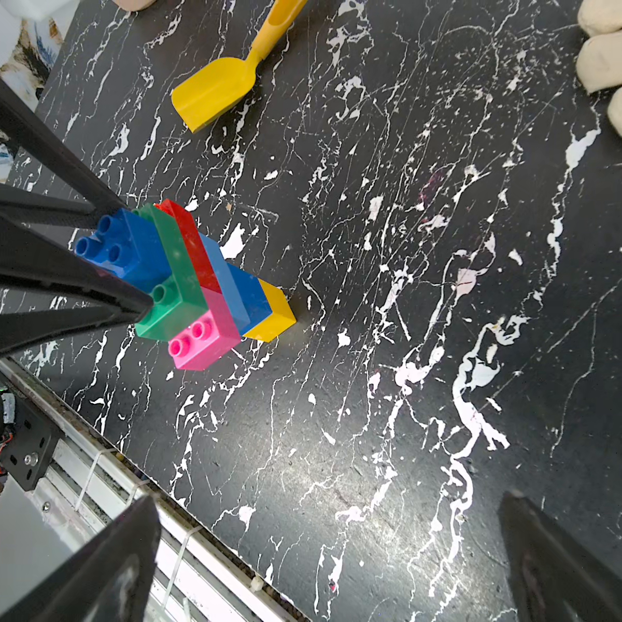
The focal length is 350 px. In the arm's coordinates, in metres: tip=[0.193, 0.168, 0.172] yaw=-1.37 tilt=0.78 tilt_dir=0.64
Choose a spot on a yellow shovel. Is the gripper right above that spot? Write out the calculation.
Yellow shovel: at (217, 87)
Spot straight below the gripper: (426, 446)
Gap right in the image ≈ -0.195 m
Gap up in the image ≈ 0.327 m
Image right, in the arm's axes = (cos(yaw), sin(yaw)) = (cos(-1.37), sin(-1.37)) = (0.199, -0.980)
Image up, in the arm's axes = (-sin(yaw), cos(yaw)) = (0.980, 0.199)
Move = gap right × image right + gap up × image up = -0.195 × (0.199, -0.980) + 0.327 × (0.980, 0.199) = (0.282, 0.256) m
Target = tip + move = (0.193, 0.168) + (0.282, 0.256) = (0.475, 0.424) m
Distance to move = √(0.282² + 0.256²) = 0.381 m
Lined up (within 0.02 m)? 0.381 ≥ 0.02, so no
